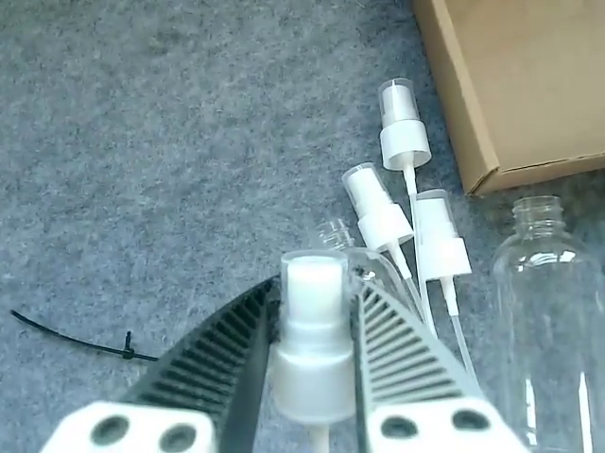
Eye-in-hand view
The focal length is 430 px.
* **point <23, 125> depth estimate (inches):** 10.2
* **depth difference (point <589, 278> farther than point <456, 413>) (inches):** 4.7
* **point <580, 358> depth estimate (inches):** 7.6
* **depth to point <346, 379> (inches):** 4.6
* **camera-to-point <287, 131> distance (inches):** 9.1
